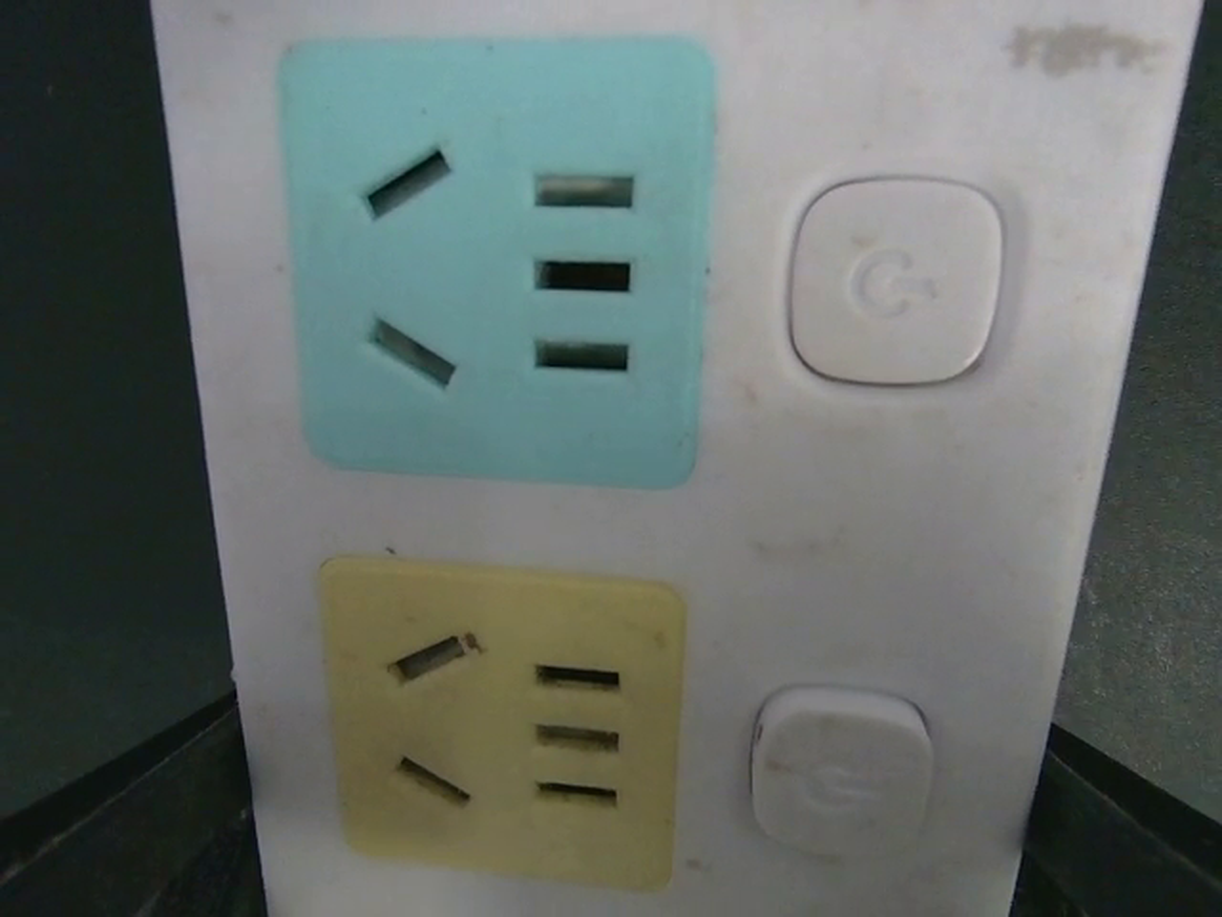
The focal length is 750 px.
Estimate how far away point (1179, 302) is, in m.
0.087
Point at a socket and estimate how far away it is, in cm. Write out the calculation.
Location: (858, 514)
Opposite edges: (209, 458), (1104, 458)
Size in pixels = 1104 − 209 = 895 px
Actual size ≈ 8.0 cm
Distance = focal length × actual size ÷ size in pixels = 750 × 8.0 ÷ 895 = 6.7 cm
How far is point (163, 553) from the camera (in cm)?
11.1
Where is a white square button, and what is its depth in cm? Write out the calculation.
Location: (894, 281)
Opposite edges: (791, 281), (999, 281)
Size in pixels = 999 − 791 = 208 px
Actual size ≈ 1.6 cm
Distance = focal length × actual size ÷ size in pixels = 750 × 1.6 ÷ 208 = 5.8 cm
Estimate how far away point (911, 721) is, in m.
0.067
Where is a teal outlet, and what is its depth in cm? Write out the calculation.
Location: (493, 260)
Opposite edges: (496, 41), (496, 478)
Size in pixels = 478 − 41 = 437 px
Actual size ≈ 3.6 cm
Distance = focal length × actual size ÷ size in pixels = 750 × 3.6 ÷ 437 = 6.2 cm
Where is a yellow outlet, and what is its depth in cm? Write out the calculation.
Location: (501, 730)
Opposite edges: (334, 711), (678, 737)
Size in pixels = √((678 − 334)² + (737 − 711)²) = 345 px
Actual size ≈ 3.5 cm
Distance = focal length × actual size ÷ size in pixels = 750 × 3.5 ÷ 345 = 7.6 cm
